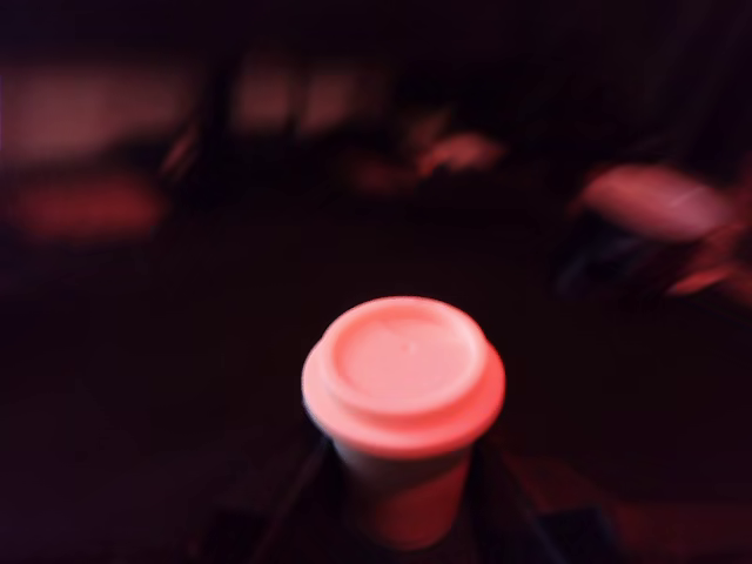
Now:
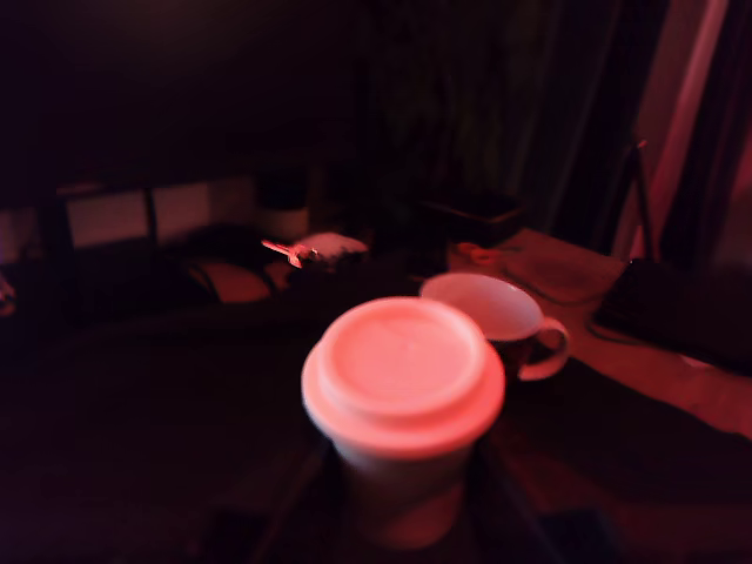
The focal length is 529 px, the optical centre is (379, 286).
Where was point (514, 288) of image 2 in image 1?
[668, 200]
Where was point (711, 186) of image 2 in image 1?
out of view
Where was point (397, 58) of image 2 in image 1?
out of view
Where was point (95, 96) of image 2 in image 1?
out of view
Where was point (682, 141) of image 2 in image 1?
out of view
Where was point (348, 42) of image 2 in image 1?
out of view
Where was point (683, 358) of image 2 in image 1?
out of view
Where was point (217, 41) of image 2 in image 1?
out of view
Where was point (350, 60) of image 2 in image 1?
out of view
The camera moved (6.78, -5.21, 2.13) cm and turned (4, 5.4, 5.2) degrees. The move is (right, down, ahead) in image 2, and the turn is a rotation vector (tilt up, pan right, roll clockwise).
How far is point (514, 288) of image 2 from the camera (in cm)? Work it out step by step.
Same point in image 1: (668, 200)
Lens distortion: small
With the camera's turn undone = (668, 200) rotated by (-4, -5.4, -5.2) degrees = (597, 218)
Shift in x = 597 − 514 = 83 px
Pixels from centre = 597 − 379 = 218 px
Depth = (focal length × move right − pixels from centre × move ahead) / shift = (529 × 6.78 − 218 × 2.13) / 83 = (3586.62 − 464.34) / 83 = 3122.28 / 83 = 37.6 cm
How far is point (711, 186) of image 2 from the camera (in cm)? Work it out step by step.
Same point in image 1: out of view, so can't triangulate
Estimated depth ≈ 156.9 cm
